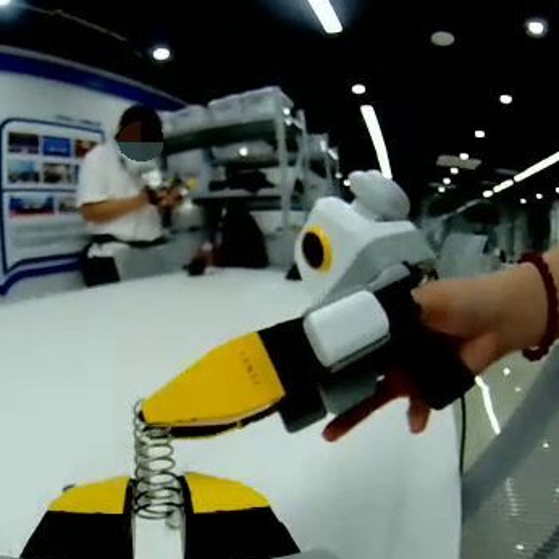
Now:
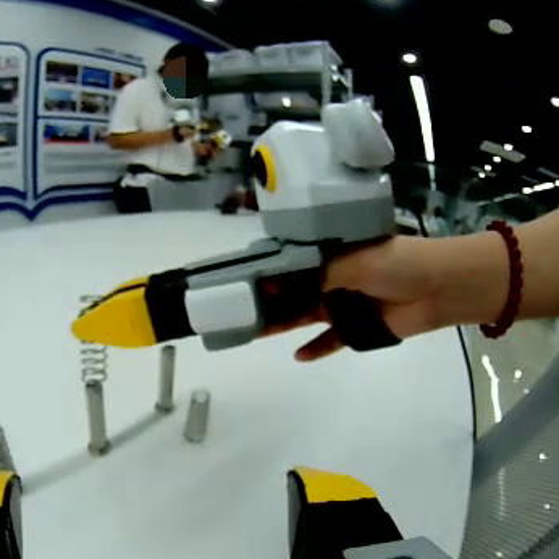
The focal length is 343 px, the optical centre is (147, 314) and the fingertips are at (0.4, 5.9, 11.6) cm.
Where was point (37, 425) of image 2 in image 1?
[23, 527]
